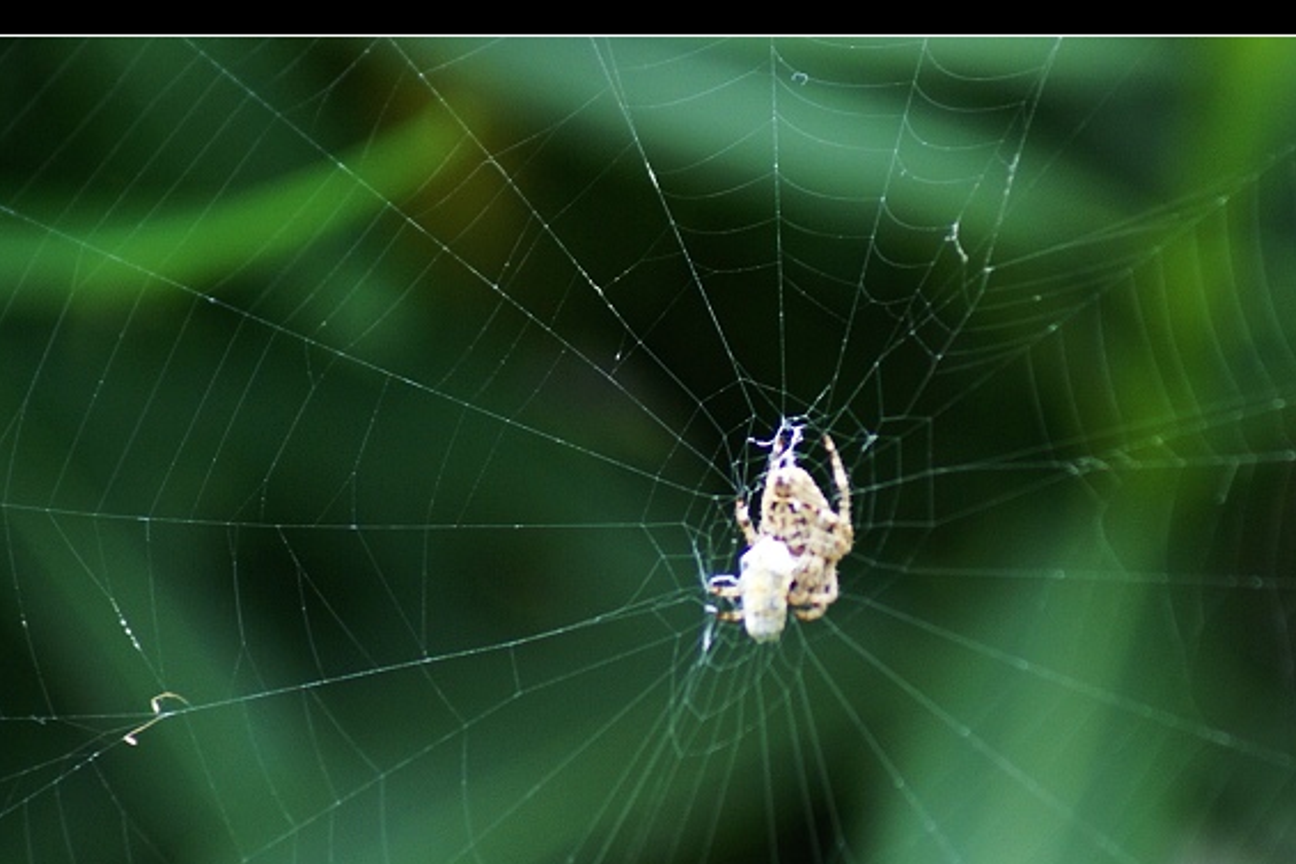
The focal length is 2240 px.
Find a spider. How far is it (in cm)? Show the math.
Pixel: (787, 544)
Opposite edges: (758, 640), (826, 434)
Apparent size = sqrt((826 - 758)**2 + (640 - 434)**2) = 217 px
Physical size ~ 1.5 cm
Distance = focal length * physical size / apparent size = 2240 * 1.5 / 217 = 15.5 cm
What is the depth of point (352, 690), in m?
0.126
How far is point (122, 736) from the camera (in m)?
0.123
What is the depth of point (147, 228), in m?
0.117
